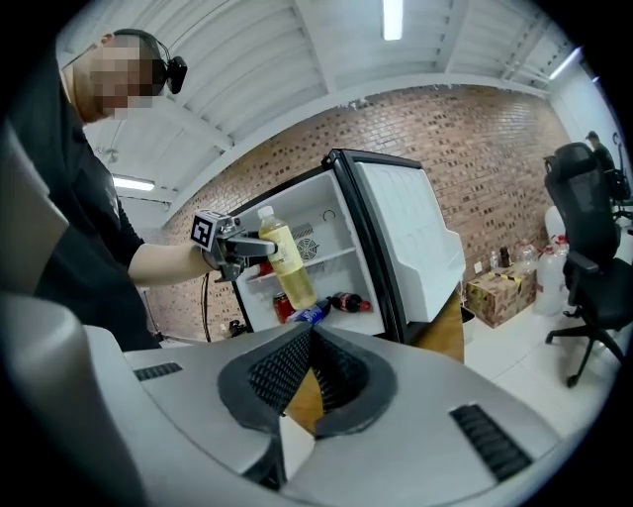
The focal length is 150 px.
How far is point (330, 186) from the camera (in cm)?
45.3
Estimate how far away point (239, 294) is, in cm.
46.1
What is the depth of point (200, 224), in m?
0.233
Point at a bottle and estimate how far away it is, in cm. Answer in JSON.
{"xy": [286, 260], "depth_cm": 27.0}
